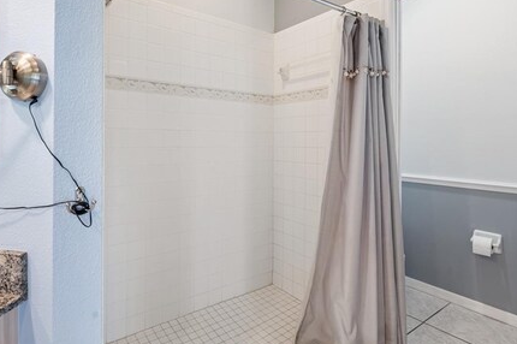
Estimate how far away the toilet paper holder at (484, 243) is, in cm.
198.0
